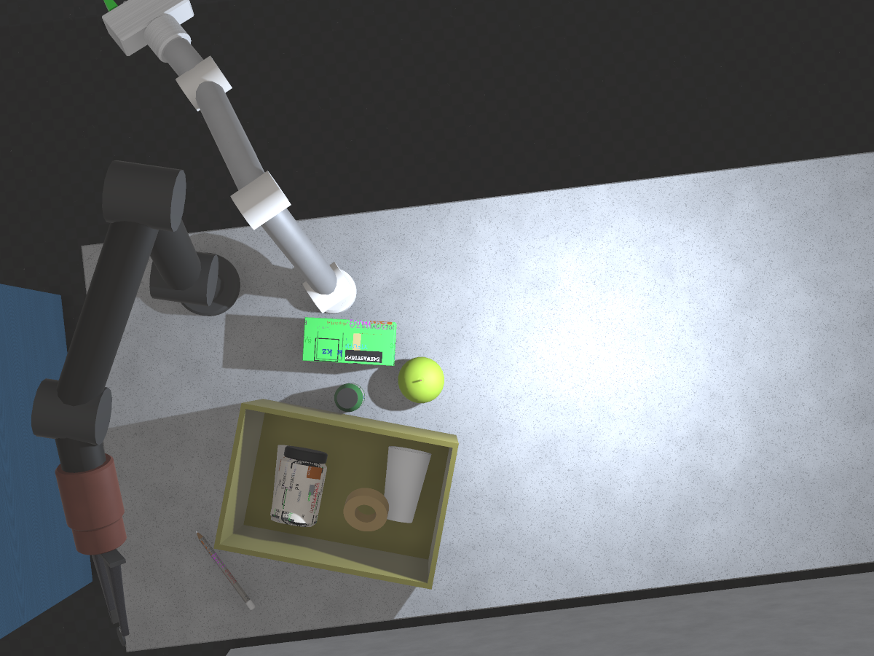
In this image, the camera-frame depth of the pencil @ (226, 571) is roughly 1.97 metres.
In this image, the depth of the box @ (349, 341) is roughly 1.91 metres.
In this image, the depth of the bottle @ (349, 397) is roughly 1.90 metres.
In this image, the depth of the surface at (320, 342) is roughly 1.91 metres.
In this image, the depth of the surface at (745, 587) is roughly 2.90 metres.
